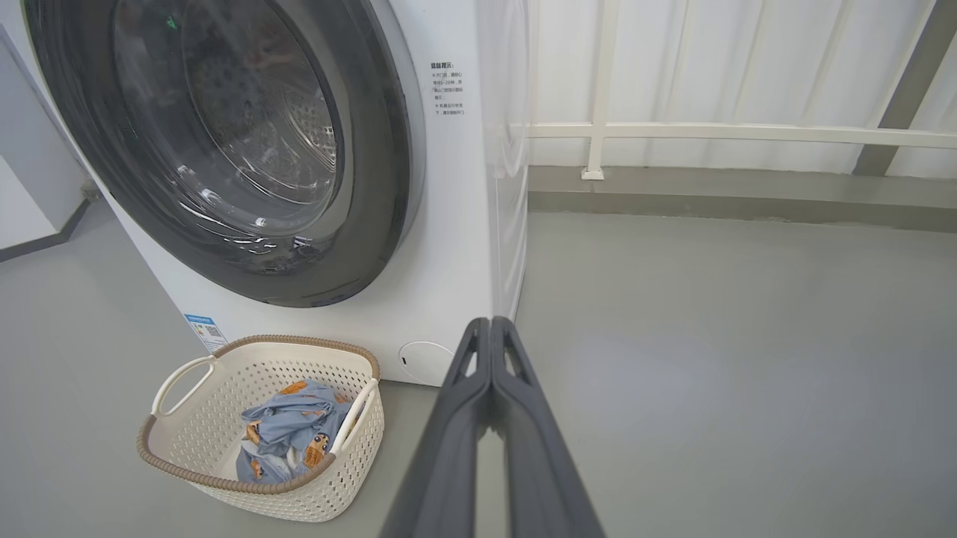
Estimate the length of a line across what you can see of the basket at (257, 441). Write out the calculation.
Physical size ≈ 22.9 cm
Endpoints: (236, 506), (293, 337)
Apparent size = sqrt((293 - 236)^2 + (506 - 337)^2) = 178 px
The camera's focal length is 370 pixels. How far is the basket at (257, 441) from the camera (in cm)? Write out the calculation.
Distance = focal length * physical size / apparent size = 370 * 22.9 / 178 = 47.6 cm
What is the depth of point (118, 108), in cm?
42.2
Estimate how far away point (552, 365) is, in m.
0.640
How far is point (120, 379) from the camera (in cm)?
68.8
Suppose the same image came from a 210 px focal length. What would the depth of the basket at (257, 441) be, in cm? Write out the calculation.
Distance = focal length * physical size / apparent size = 210 * 22.9 / 178 = 27.0 cm
